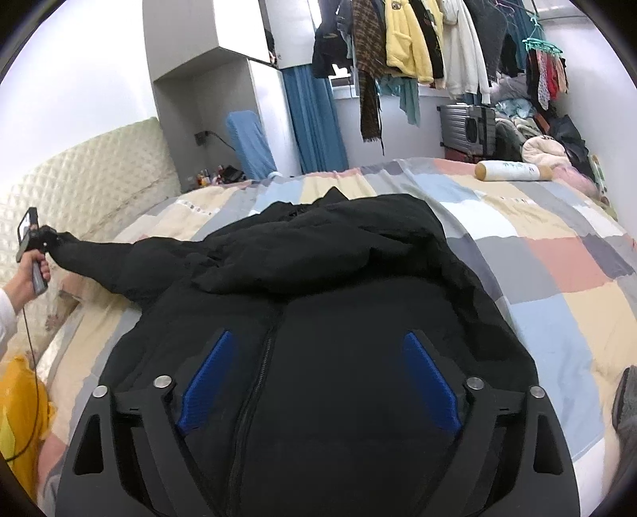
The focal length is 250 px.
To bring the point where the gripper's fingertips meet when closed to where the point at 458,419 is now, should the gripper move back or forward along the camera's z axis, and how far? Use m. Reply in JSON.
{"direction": "back", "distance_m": 0.074}

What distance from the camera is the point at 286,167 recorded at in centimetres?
167.9

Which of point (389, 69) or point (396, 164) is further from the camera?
point (389, 69)

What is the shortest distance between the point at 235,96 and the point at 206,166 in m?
0.498

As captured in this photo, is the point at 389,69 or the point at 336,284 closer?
the point at 336,284

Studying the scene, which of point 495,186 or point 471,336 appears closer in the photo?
point 471,336

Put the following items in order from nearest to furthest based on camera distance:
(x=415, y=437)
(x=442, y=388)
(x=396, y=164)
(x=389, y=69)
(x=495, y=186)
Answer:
(x=442, y=388)
(x=415, y=437)
(x=495, y=186)
(x=396, y=164)
(x=389, y=69)

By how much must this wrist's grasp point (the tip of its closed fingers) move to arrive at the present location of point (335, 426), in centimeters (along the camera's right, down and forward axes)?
(1.5, 9.5, 3.9)

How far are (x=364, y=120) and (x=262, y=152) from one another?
621 millimetres

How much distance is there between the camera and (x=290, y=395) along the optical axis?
19.8 cm

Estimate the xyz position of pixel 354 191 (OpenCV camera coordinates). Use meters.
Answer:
(0.112, -0.213, 0.688)

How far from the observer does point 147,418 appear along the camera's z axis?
1.98 inches

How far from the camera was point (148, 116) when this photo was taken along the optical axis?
0.913m

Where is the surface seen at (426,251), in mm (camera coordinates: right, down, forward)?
(143, -17, 292)

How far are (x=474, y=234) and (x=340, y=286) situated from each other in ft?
1.027

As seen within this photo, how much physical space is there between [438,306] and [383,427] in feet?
0.527

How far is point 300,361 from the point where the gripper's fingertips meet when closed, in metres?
0.120

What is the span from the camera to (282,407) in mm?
188

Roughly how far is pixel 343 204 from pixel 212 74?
1.455m

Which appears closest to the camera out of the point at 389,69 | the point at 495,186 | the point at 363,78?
the point at 495,186

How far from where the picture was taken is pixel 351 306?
28.7 centimetres

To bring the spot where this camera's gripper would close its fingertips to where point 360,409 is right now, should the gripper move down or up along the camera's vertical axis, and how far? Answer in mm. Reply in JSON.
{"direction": "down", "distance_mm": 86}

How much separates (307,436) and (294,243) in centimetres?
23.1

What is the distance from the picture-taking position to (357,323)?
10.42 inches

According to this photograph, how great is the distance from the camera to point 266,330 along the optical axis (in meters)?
0.281

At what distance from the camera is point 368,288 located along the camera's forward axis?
1.003 ft

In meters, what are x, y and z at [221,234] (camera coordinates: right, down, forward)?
(-0.210, -0.068, 0.517)
